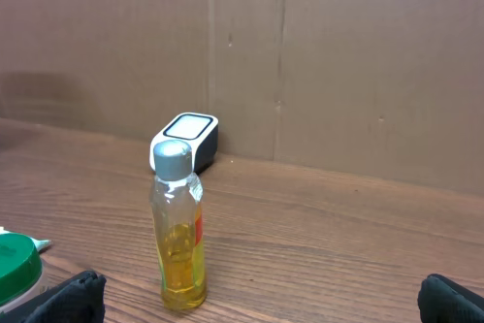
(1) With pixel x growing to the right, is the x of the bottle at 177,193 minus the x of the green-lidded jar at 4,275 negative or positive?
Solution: positive
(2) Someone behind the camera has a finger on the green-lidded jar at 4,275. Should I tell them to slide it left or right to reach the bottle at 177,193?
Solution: right
